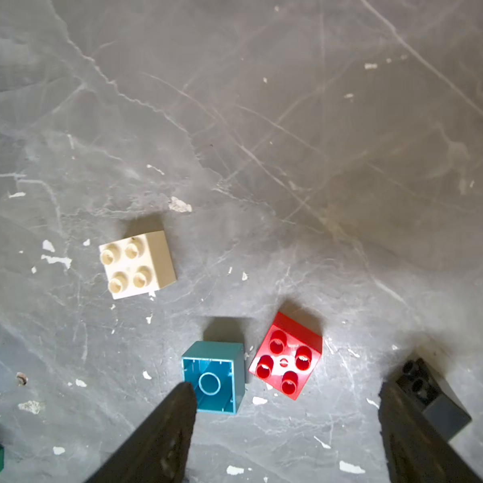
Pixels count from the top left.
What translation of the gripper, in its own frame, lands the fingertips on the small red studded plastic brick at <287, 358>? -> Right 0.3cm, down 3.6cm and forward 4.9cm
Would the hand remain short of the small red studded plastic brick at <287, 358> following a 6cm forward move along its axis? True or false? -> False
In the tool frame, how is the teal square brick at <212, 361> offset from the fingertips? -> Left 4.4cm, down 4.9cm and forward 5.8cm
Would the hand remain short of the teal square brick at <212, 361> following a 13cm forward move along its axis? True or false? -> False
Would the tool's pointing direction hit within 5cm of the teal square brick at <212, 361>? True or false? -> False
